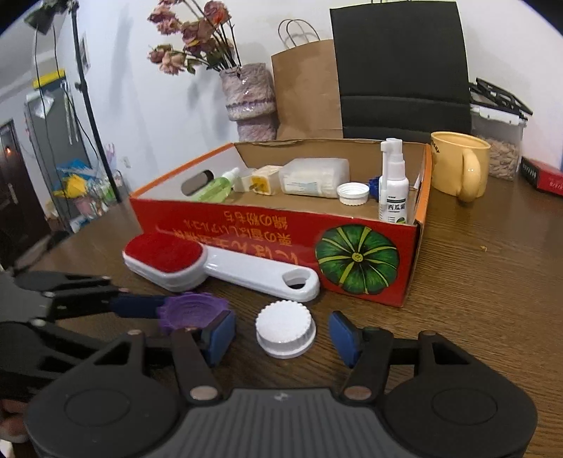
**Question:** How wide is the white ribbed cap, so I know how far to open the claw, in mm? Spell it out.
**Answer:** thirty-nine millimetres

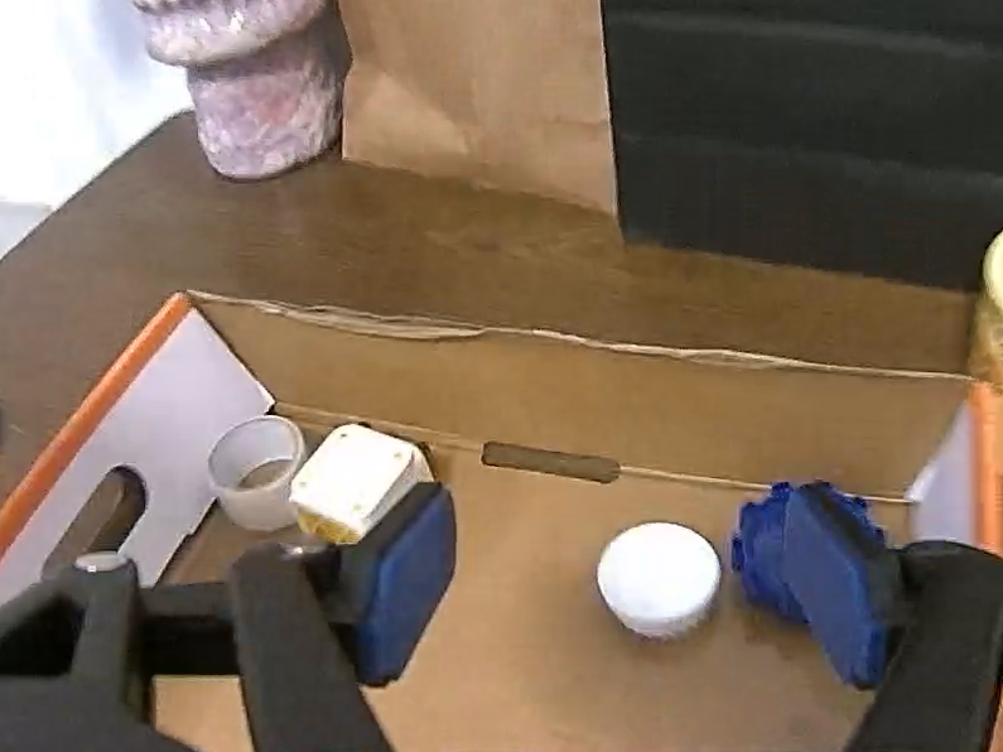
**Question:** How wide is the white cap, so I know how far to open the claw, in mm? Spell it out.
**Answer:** forty-four millimetres

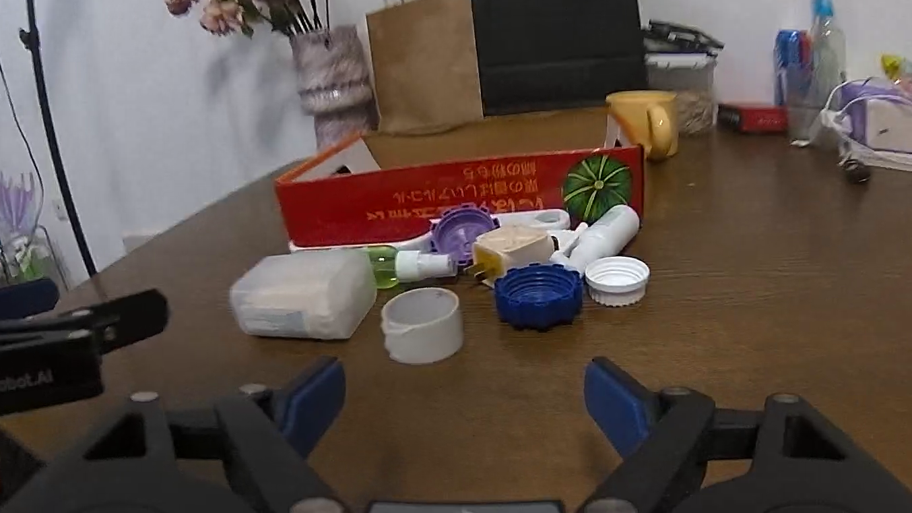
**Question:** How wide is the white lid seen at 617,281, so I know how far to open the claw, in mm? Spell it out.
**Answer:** forty millimetres

